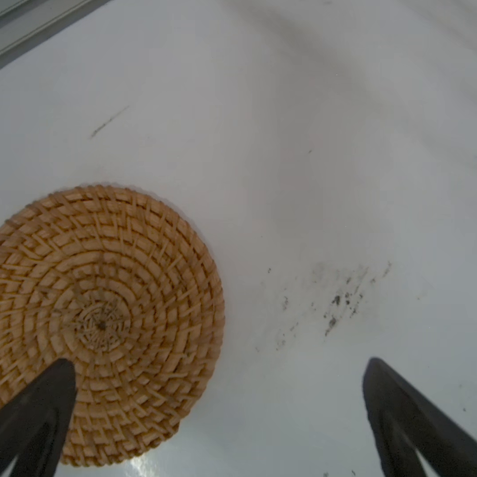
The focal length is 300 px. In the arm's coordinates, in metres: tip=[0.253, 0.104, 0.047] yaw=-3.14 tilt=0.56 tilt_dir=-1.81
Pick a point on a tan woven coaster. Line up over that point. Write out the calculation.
Tan woven coaster: at (93, 317)
Where the gripper would land: (204, 339)
Gap right in the picture ≈ -0.047 m
Gap up in the picture ≈ 0.010 m
Picture right, in the arm's axes = (cos(yaw), sin(yaw)) = (cos(-3.14), sin(-3.14)) = (-1.000, -0.002)
Picture up, in the arm's axes = (-sin(yaw), cos(yaw)) = (0.002, -1.000)
Move = gap right · picture right + gap up · picture up = -0.047 · (-1.000, -0.002) + 0.010 · (0.002, -1.000) = (0.047, -0.010) m
Target = tip + move = (0.253, 0.104) + (0.047, -0.010) = (0.300, 0.094) m
Length of the move = √(0.047² + (-0.010)²) = 0.048 m
Lined up before the move (within 0.02 m)? 0.048 ≥ 0.02, so no
